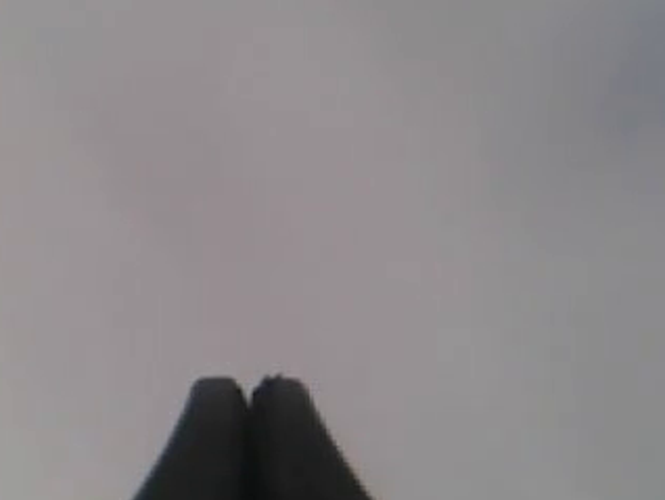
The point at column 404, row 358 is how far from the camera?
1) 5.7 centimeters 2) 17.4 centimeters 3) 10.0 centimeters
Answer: 2) 17.4 centimeters
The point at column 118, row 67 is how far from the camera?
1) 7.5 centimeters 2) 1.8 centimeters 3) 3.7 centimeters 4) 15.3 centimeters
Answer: 4) 15.3 centimeters
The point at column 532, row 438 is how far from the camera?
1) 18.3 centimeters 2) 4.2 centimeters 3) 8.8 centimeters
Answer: 1) 18.3 centimeters
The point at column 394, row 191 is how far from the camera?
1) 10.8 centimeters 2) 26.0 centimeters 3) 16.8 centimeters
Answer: 3) 16.8 centimeters
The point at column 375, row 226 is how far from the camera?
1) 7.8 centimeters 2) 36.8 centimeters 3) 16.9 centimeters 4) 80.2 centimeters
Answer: 3) 16.9 centimeters
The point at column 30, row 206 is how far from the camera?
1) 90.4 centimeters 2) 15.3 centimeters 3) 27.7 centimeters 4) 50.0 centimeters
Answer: 2) 15.3 centimeters
